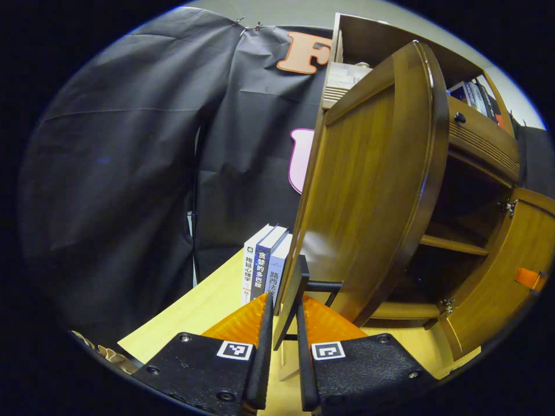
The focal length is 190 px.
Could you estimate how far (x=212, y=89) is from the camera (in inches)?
18.07

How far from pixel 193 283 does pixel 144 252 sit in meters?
0.364

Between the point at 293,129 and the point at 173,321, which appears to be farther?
the point at 293,129

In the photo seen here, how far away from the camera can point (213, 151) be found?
573mm

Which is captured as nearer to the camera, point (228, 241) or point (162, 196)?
point (162, 196)

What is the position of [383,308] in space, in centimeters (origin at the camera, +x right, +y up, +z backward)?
(29.7, -32.6, -39.1)

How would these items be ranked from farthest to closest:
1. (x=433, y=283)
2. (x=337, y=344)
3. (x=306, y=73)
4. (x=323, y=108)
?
(x=306, y=73) → (x=433, y=283) → (x=323, y=108) → (x=337, y=344)

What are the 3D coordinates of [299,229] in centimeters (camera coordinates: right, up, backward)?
(4.3, -4.7, -35.9)

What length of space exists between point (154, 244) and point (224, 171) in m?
0.379

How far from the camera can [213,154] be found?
0.576 metres

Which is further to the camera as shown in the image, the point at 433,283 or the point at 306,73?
the point at 306,73

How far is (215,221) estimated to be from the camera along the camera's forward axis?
26.19 inches

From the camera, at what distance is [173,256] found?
61.8cm

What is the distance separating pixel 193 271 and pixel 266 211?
1.515 ft

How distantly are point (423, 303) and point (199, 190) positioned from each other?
0.890 metres

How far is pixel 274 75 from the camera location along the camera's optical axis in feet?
1.867

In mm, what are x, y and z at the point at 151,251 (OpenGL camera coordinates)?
(-437, -167, -514)

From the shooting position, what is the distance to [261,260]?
406mm

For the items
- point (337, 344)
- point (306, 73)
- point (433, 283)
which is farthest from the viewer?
point (306, 73)

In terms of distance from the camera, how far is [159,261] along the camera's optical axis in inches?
21.98

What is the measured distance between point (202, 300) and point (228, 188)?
426 mm

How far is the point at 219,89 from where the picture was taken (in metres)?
0.485

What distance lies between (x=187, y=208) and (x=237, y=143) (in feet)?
1.037
